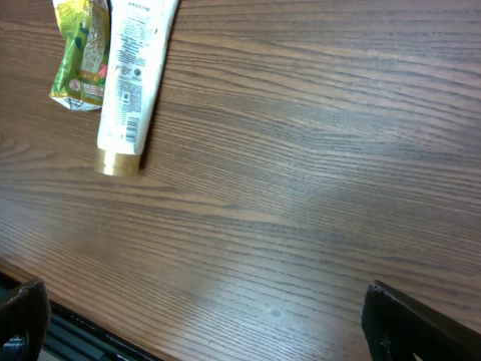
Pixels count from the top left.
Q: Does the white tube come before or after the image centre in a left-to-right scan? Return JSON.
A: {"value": "before"}
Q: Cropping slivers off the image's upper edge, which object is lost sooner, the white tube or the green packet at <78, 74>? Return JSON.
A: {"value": "the white tube"}
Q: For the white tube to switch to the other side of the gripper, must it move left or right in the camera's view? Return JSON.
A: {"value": "right"}
